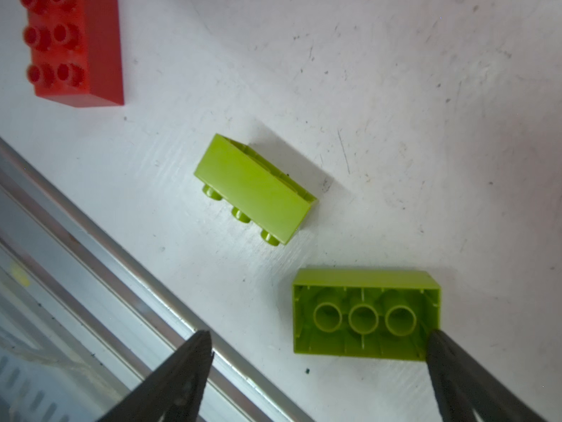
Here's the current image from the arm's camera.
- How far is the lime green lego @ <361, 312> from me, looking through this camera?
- 4.4in
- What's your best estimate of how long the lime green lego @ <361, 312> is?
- 2.5in
